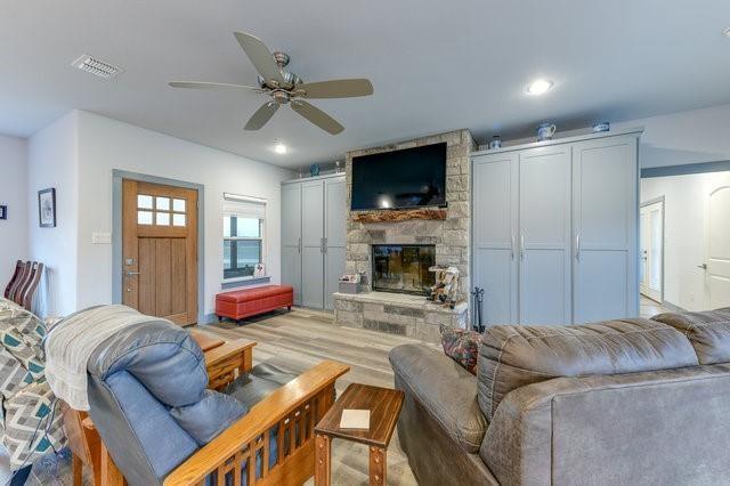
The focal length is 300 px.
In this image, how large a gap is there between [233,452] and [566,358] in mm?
1084

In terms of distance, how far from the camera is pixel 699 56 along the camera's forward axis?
232cm

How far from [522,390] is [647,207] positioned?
308 inches

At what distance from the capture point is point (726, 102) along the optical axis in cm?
312

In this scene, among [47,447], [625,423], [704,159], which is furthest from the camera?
[704,159]

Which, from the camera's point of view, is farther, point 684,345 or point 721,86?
point 721,86

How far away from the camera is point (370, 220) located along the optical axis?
4422 mm

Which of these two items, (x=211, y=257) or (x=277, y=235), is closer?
(x=211, y=257)

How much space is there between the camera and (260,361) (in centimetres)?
309

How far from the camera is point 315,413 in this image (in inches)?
59.4

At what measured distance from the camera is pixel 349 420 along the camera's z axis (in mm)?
1183

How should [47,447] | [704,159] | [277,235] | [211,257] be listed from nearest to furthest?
[47,447], [704,159], [211,257], [277,235]

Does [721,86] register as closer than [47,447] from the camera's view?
No

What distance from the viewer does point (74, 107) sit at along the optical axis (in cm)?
316

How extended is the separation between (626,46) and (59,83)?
460 centimetres

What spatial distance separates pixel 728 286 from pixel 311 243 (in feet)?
18.8

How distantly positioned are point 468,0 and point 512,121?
83.4 inches

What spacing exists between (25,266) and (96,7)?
12.0 feet

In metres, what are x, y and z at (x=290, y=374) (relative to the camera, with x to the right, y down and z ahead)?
(-0.45, 0.79, 1.82)

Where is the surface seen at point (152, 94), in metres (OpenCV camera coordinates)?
(-2.02, -1.41, 2.87)

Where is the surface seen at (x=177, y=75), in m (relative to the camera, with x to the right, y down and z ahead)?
(-1.59, -1.42, 2.57)

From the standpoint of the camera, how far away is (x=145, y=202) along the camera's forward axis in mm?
3828

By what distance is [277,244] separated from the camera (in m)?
5.64
